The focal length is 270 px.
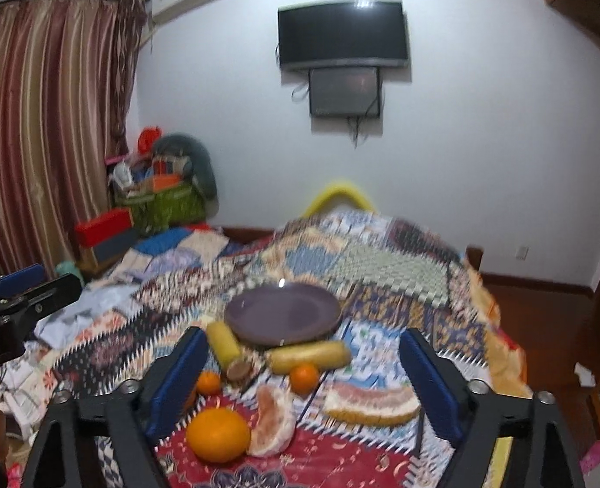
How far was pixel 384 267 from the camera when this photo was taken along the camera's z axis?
59.5cm

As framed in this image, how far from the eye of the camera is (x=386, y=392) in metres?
0.265

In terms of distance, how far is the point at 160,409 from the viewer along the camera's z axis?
2.38 inches

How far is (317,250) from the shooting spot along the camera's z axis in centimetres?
66.9

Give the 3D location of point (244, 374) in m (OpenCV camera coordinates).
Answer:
(-0.069, 0.158, 0.296)

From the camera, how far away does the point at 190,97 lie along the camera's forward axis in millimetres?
1607

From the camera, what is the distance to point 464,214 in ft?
4.548

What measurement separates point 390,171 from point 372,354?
1.311 metres

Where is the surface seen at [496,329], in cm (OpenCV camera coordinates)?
(39.0, 16.1, 40.8)

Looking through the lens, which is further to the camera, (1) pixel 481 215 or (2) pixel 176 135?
(2) pixel 176 135

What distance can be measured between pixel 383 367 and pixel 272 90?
1.607m

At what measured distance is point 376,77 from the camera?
1181 mm

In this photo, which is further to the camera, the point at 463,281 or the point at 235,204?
the point at 235,204

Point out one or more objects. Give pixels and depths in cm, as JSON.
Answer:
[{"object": "purple plate", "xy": [283, 312], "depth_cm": 44.6}]

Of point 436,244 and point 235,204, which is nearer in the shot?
point 436,244

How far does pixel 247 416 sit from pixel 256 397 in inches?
1.25

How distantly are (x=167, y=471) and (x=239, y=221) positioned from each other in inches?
70.01

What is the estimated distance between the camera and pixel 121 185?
1.566m
